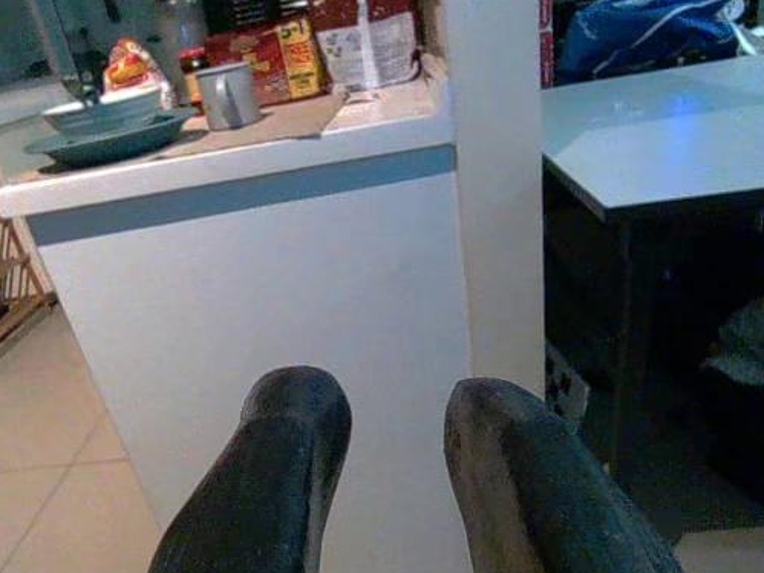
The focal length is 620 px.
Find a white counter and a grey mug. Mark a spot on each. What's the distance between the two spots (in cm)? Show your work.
White counter: pixel (264, 276), depth ≈ 79.5 cm
Grey mug: pixel (227, 95), depth ≈ 82.1 cm
Difference across the image ≈ 24.8 cm
Depth difference = 82.1 - 79.5 = 2.6 cm
Straight-line distance = sqrt(difference across the image^2 + depth difference^2) = sqrt(24.8^2 + 2.6^2) = 24.9 cm
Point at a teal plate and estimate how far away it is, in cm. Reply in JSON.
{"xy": [111, 140], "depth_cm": 76.1}
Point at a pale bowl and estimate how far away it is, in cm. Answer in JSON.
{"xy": [101, 111], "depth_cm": 75.8}
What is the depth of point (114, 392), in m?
0.911
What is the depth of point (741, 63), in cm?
105.8
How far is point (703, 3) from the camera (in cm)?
110.6
